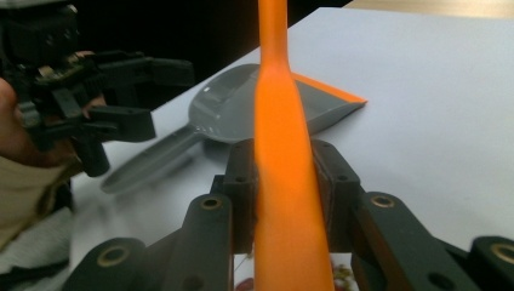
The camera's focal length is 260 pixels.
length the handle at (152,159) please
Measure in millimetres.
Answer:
100mm.
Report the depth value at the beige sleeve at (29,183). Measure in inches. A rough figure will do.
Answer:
9in.
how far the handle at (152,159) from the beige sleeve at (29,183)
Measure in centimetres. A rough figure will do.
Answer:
10cm.
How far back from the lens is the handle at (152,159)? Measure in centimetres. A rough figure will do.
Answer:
25cm.
